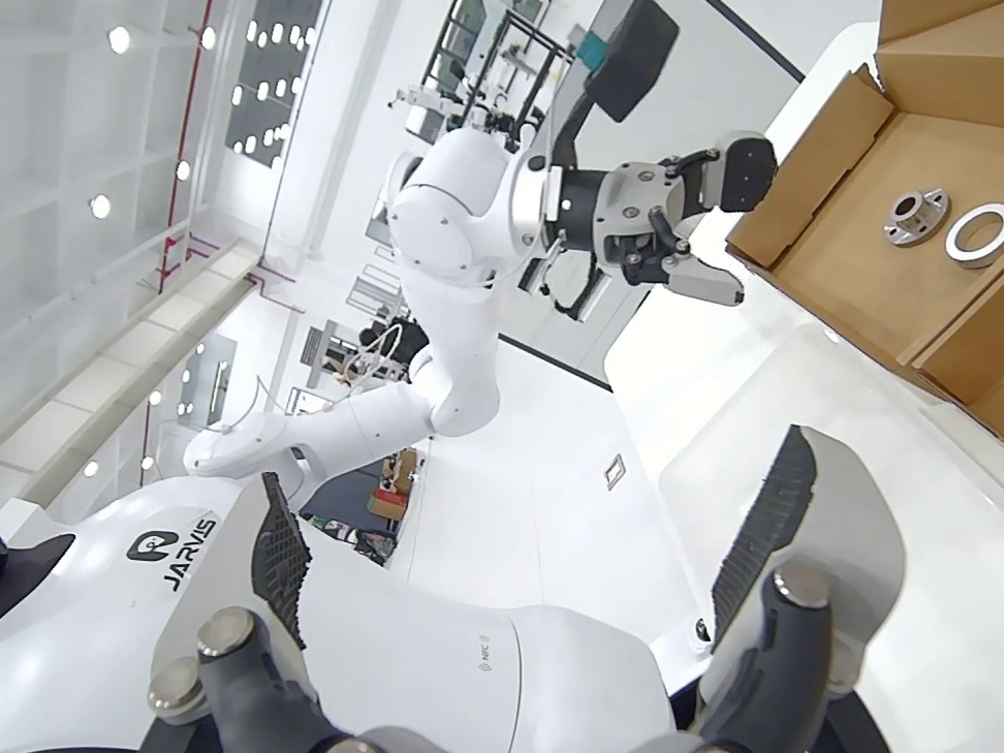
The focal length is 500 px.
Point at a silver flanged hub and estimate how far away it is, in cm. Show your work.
Location: (916, 215)
Endpoints: (890, 241), (942, 190)
Apparent size = √((942 − 890)² + (241 − 190)²) = 73 px
Physical size ≈ 6.1 cm
Distance from the camera = focal length × physical size / apparent size = 500 × 6.1 / 73 = 41.8 cm
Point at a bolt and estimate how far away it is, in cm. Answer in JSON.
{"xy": [227, 628], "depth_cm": 7.9}
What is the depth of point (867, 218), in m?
0.486
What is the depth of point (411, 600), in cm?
51.2
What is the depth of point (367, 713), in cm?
39.3
